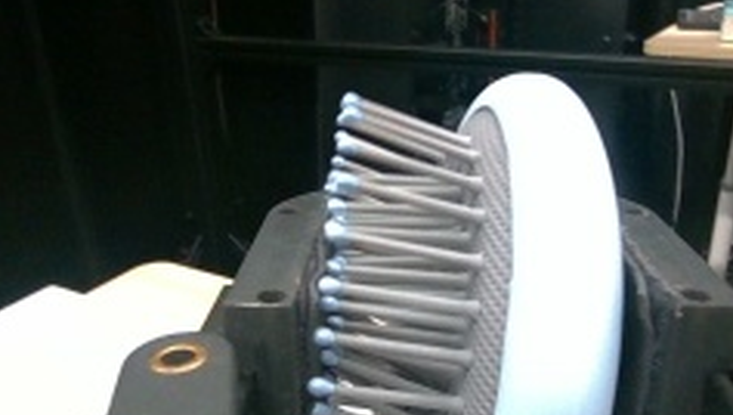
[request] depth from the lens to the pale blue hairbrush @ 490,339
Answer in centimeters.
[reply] ~8.3cm.
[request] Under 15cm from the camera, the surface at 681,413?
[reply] Yes.
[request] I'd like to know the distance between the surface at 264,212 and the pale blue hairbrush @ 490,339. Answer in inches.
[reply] ~57.0in.
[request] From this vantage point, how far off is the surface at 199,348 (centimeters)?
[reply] ~7.6cm.
